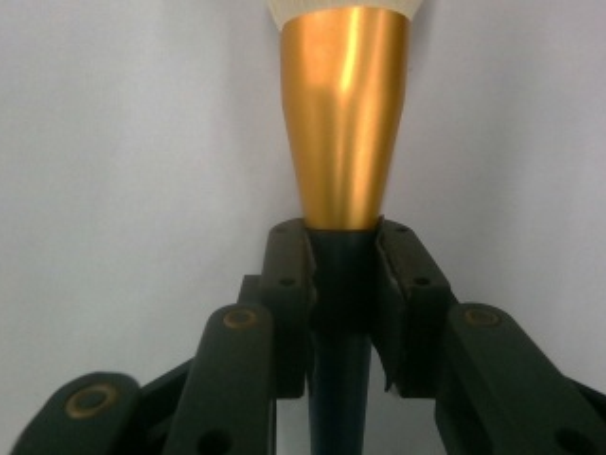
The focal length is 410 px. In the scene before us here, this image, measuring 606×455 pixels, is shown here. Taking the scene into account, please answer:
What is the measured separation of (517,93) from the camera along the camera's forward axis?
126 mm

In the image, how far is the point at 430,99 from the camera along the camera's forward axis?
0.123 metres

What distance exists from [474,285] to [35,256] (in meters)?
0.125

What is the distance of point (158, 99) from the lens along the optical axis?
0.379ft

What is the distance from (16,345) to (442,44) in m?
0.149

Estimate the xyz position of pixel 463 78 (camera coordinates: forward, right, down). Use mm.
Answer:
(125, 48, -45)

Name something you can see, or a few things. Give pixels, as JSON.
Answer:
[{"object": "copper ferrule", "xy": [345, 114]}]

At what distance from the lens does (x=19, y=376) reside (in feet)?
0.359

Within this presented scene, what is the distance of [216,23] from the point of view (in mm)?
118

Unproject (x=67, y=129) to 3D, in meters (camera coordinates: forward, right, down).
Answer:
(0.113, -0.065, -0.027)

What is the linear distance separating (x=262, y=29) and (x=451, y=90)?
2.33 inches

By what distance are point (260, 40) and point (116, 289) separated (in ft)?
0.267

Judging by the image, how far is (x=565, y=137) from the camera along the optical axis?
5.01 inches

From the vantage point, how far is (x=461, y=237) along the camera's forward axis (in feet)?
0.403

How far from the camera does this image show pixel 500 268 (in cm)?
12.4
